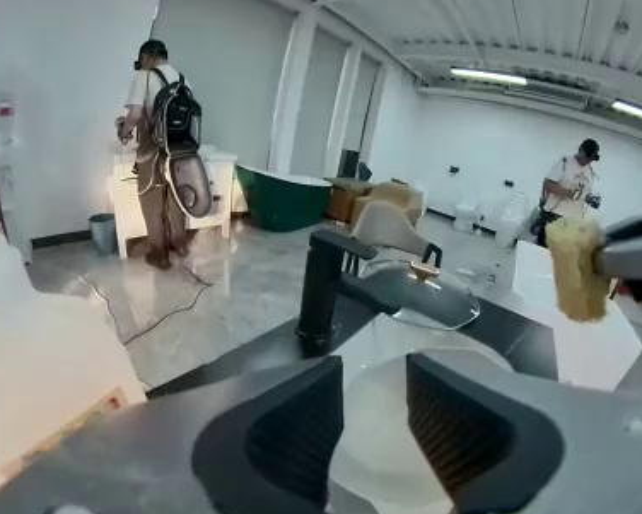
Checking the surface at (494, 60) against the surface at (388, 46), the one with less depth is the surface at (494, 60).
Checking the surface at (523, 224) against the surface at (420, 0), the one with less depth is the surface at (420, 0).
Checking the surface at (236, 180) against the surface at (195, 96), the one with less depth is the surface at (195, 96).
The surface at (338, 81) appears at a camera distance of 3.1 m.
